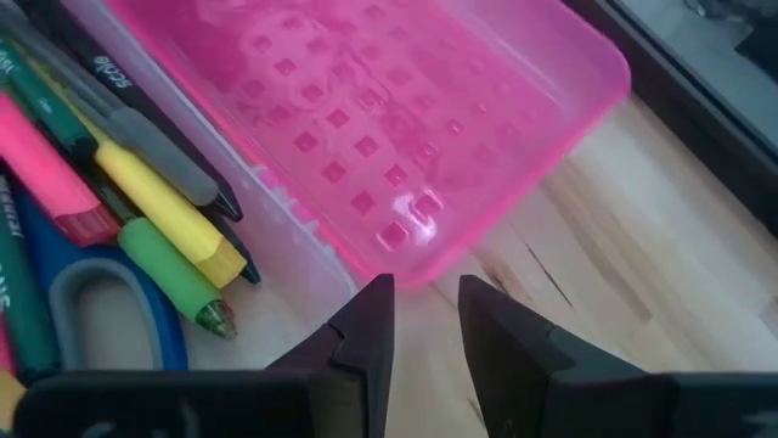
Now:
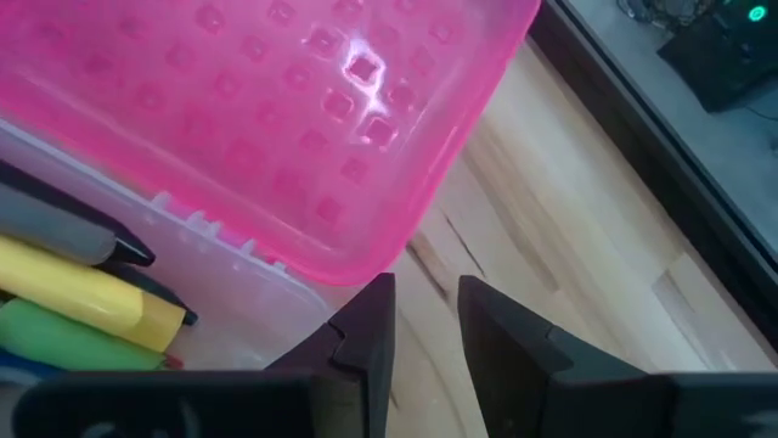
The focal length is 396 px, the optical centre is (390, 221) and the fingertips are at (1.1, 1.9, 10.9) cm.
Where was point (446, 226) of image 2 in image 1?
[529, 256]
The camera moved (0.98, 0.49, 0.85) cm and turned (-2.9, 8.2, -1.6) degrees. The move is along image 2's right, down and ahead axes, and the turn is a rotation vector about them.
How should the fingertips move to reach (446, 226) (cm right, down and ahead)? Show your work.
Match in image 1: (529, 256)
Lens distortion: small
Without the rotation = (529, 256) rotated by (2.9, -8.2, 1.6) degrees = (467, 238)
Shift in x = 467 - 446 = 21 px
Pixels from centre = 467 - 390 = 77 px
Depth = (focal length * move right - pixels from centre * move ahead) / shift = (396 * 0.98 - 77 * 0.85) / 21 = (388.08 - 65.45) / 21 = 322.63 / 21 = 15.4 cm
Right of the camera = (x - centre x) * depth / focal length = (446 - 390) * 15.4 / 396 = 2.2 cm
Down from the camera = (y - centre y) * depth / focal length = (226 - 221) * 15.4 / 396 = 0.2 cm
Offset = (right, down, depth) - fingertips = (2.2, 0.2, 15.4) - (1.1, 1.9, 10.9) = (1.1, -1.7, 4.5) cm
Is that point where the fingertips would close? no
